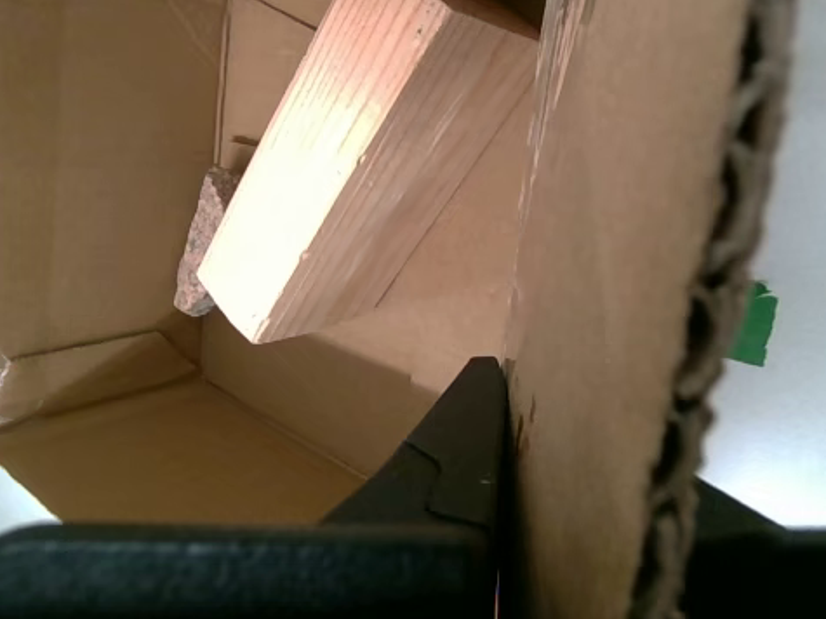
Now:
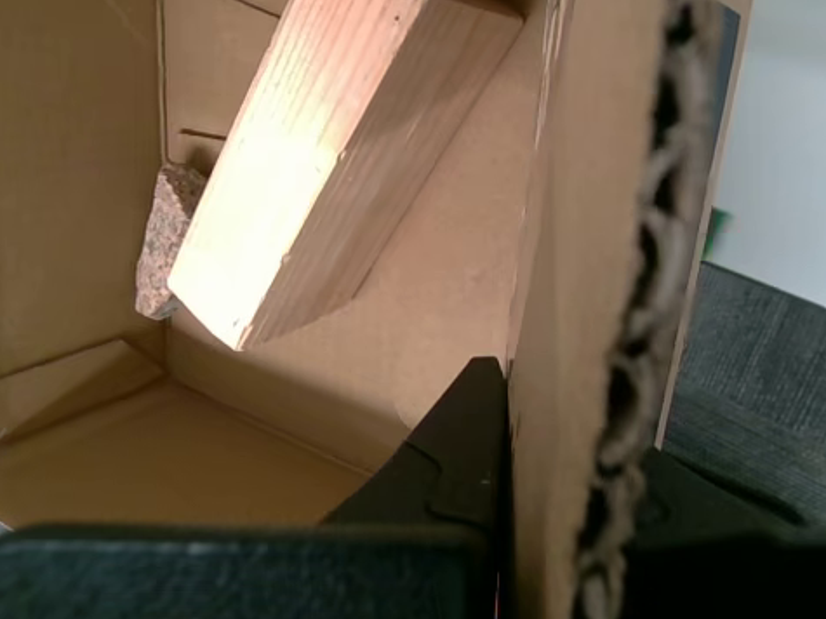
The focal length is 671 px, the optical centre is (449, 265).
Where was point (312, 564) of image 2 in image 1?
on the gripper
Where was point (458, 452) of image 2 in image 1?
on the gripper
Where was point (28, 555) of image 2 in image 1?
on the gripper
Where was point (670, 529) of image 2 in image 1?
on the gripper
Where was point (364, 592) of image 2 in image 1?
on the gripper
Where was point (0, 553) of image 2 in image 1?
on the gripper
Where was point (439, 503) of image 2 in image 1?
on the gripper
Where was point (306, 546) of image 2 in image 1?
on the gripper
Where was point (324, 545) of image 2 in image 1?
on the gripper
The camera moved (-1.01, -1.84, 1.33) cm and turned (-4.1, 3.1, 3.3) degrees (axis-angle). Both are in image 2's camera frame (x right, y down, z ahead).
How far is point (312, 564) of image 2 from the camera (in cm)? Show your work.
Same point in image 1: it moves with the camera, so can't triangulate
Estimated depth ~ 3.3 cm
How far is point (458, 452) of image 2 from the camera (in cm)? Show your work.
Same point in image 1: it moves with the camera, so can't triangulate
Estimated depth ~ 7.0 cm
